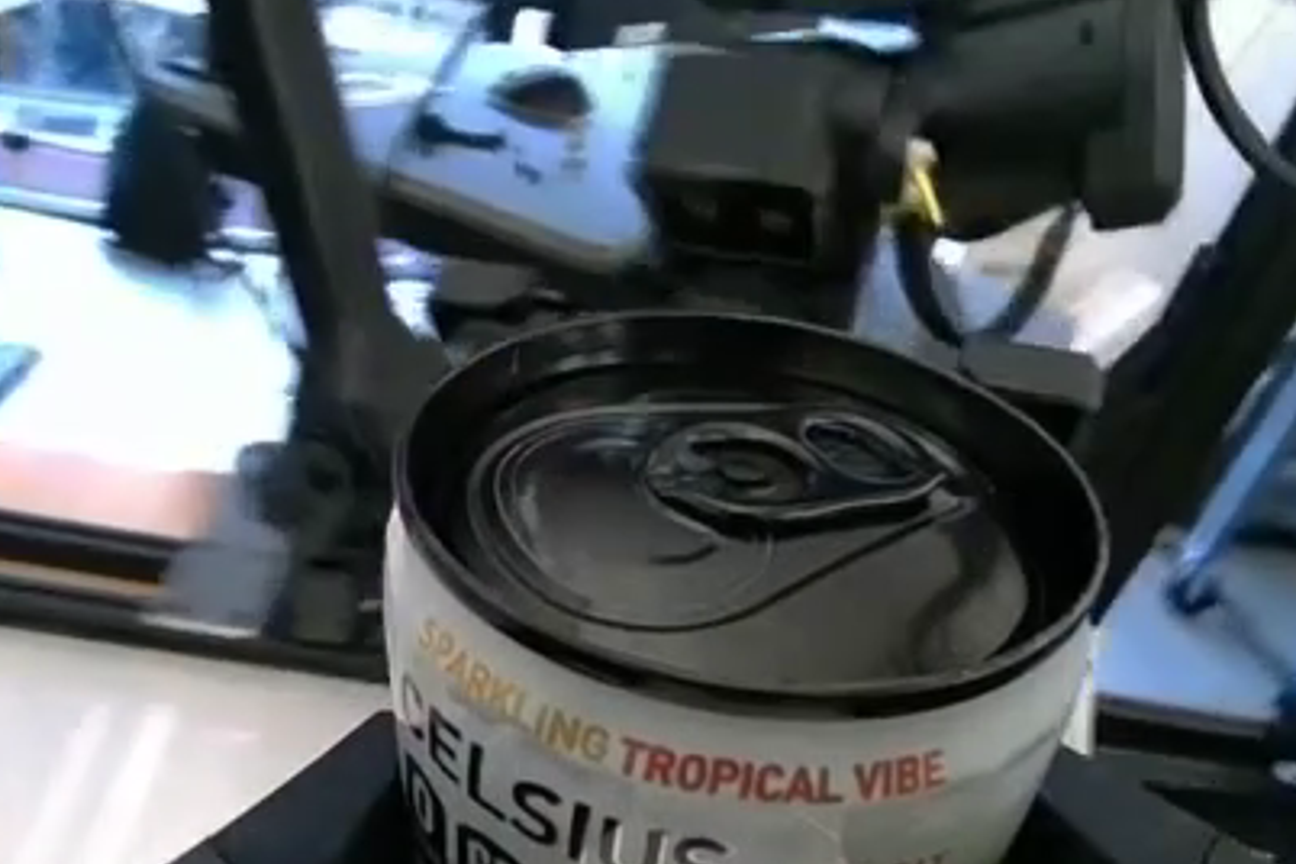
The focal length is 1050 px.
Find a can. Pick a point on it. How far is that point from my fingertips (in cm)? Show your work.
Where the fingertips would meet: at (651, 755), depth: about 11.0 cm
Can: at (749, 540), depth: about 7.8 cm
Forward = object depth - fingertip depth = 7.8 - 11.0 = -3.2 cm
Right of the fingertips: about 0.4 cm
Down from the fingertips: about -2.1 cm
Total distance = sqrt(forward^2 + right^2 + down^2) = sqrt((-3.2)^2 + 0.4^2 + (-2.1)^2) = 3.8 cm
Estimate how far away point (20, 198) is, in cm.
288.3
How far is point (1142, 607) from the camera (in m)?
2.571
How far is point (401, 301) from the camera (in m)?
0.464
